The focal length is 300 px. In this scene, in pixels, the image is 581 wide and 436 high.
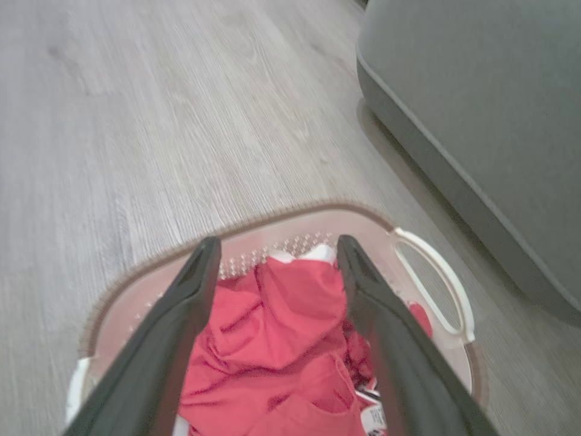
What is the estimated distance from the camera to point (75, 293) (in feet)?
1.225

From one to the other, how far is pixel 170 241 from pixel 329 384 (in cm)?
29.3

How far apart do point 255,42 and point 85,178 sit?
0.482 metres

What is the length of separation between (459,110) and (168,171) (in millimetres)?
433

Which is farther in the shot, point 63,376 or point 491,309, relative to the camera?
point 491,309

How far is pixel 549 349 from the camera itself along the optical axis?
1.419ft

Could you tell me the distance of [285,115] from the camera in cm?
57.7

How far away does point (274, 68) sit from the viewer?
2.106 ft

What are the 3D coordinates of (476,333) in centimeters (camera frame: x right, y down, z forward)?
(26.8, 16.6, 42.7)

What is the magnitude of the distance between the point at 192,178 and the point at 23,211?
24.2 cm

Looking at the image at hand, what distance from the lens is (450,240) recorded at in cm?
49.5

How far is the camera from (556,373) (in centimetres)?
41.7

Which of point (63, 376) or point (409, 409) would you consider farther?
point (63, 376)

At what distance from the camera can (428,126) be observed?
0.418 metres

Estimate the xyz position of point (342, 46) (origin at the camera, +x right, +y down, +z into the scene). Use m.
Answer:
(0.127, -0.425, 0.716)

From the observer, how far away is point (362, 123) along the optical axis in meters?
0.596

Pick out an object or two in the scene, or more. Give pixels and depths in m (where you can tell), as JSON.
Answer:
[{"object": "basket", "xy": [434, 273]}, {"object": "clothing", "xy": [272, 327], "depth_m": 0.291}]

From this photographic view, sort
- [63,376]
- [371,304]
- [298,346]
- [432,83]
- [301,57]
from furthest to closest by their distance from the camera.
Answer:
[301,57]
[432,83]
[63,376]
[298,346]
[371,304]
